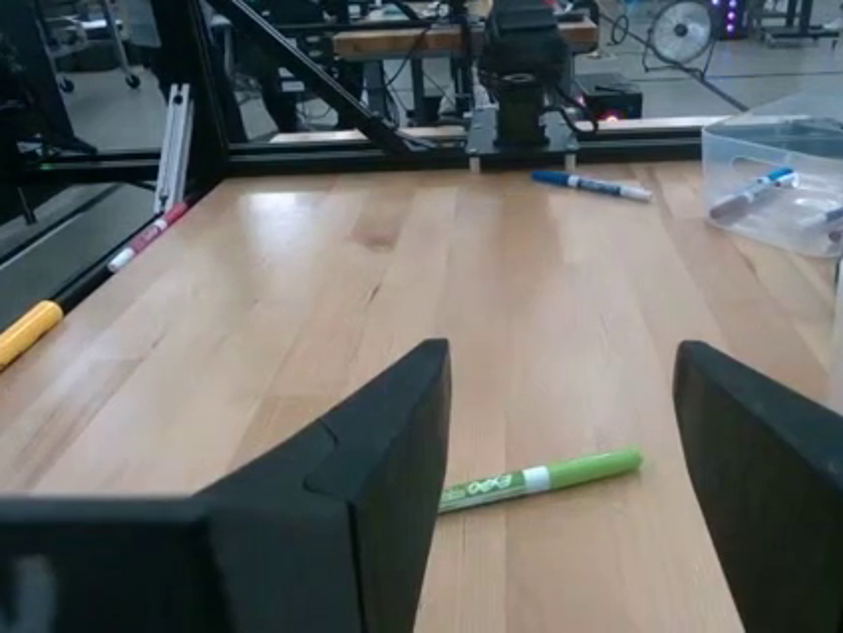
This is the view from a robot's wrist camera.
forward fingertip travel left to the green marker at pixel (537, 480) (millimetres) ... 153
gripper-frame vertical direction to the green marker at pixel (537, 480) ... down
